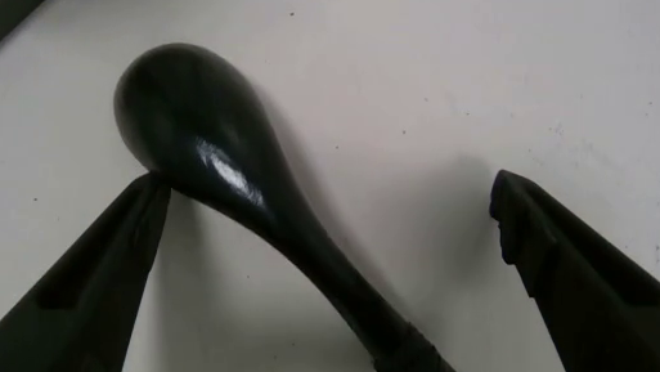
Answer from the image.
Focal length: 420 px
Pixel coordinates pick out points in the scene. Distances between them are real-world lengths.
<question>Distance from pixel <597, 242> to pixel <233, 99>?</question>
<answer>9.0cm</answer>
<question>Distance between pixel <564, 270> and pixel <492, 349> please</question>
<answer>4.9cm</answer>
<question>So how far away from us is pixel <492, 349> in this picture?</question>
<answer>12.7cm</answer>
